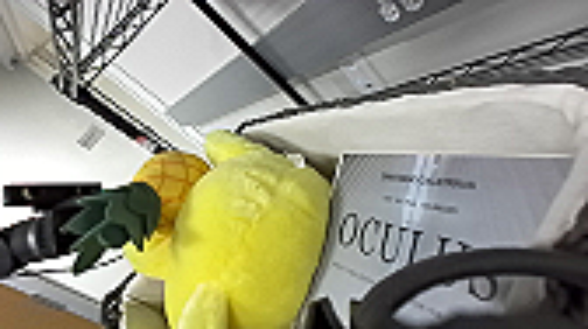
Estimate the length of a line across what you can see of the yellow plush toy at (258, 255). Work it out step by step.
Actual size ≈ 13.1 cm
Edges: (175, 217), (309, 278)
Size in the image = sqrt((309 - 175)^2 + (278 - 217)^2) = 147 px
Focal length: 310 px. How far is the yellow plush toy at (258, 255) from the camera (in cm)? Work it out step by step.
Distance from the camera = focal length * actual size / size in the image = 310 * 13.1 / 147 = 27.6 cm
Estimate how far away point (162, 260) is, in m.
0.283
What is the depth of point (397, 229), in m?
0.225
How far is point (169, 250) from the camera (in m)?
0.281
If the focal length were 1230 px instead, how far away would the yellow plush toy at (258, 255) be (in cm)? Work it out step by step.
Distance from the camera = focal length * actual size / size in the image = 1230 * 13.1 / 147 = 109.6 cm
